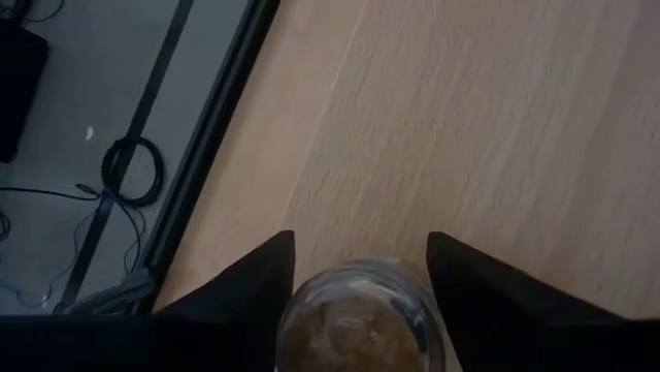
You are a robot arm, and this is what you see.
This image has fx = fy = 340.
From the camera's viewpoint, the closer of the beige jar at pixel 359,320 and the point at 170,21 is the beige jar at pixel 359,320.
In this photo, of the point at 92,147 and the point at 329,151, the more distant one is the point at 92,147.
The point at 130,54 lies at roughly 141.6 cm from the camera.
The distance between the lens and the point at 590,151 is 12.4 cm.
The distance of the beige jar at pixel 359,320 from the point at 363,83 is about 11.0 cm.
The point at 363,83 is at a depth of 15.2 cm.
